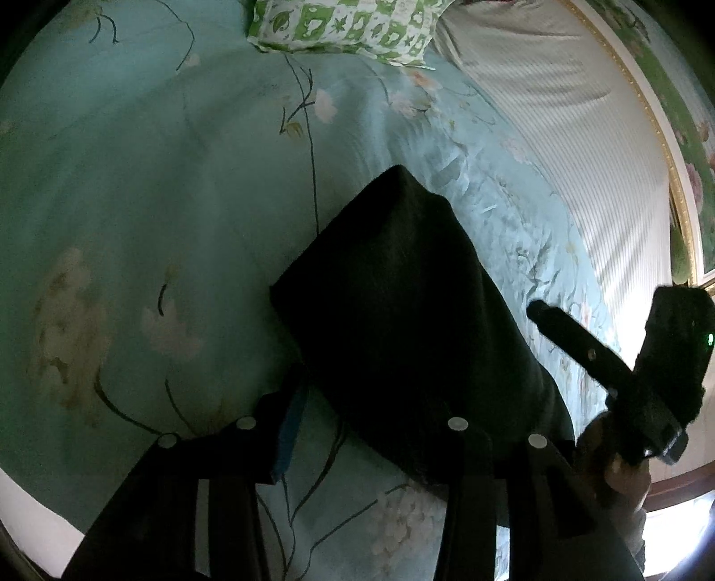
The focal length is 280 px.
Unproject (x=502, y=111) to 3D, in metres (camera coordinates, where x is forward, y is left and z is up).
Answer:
(0.404, -0.308, 0.387)

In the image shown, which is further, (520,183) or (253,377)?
(520,183)

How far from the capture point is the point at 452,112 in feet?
1.085

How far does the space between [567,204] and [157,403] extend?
0.722 m

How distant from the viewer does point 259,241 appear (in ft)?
0.399

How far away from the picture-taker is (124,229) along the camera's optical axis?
0.267 feet

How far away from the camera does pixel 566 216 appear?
0.439 m

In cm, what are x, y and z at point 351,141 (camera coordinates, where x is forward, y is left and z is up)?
(17.6, 0.0, 11.5)

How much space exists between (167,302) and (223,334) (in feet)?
0.087

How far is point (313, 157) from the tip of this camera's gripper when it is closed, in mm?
128

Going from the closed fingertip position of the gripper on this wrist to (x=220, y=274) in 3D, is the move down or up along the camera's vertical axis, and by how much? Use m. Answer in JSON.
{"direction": "up", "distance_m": 0.046}

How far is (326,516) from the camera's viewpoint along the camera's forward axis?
3.97 inches

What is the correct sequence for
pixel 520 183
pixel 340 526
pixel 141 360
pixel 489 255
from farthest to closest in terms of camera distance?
1. pixel 520 183
2. pixel 489 255
3. pixel 340 526
4. pixel 141 360

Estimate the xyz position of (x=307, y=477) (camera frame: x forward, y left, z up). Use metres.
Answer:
(0.105, 0.020, -0.079)

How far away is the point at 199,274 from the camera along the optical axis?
0.328 feet

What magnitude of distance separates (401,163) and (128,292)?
218 millimetres

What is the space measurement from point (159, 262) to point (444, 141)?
0.316 meters

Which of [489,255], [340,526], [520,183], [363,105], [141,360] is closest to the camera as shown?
[141,360]

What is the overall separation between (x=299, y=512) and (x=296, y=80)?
0.264 m

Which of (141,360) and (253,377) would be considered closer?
(141,360)

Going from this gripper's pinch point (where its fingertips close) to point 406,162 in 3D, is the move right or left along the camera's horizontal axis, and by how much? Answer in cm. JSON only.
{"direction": "right", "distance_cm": 4.8}

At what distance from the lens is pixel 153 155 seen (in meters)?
0.092

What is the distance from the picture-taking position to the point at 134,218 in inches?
3.33

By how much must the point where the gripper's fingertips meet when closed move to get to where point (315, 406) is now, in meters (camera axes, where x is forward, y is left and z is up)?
(-0.013, 0.016, -0.013)

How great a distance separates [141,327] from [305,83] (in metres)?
0.194

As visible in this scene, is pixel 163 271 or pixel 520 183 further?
pixel 520 183

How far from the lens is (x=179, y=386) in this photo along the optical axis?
0.085 metres
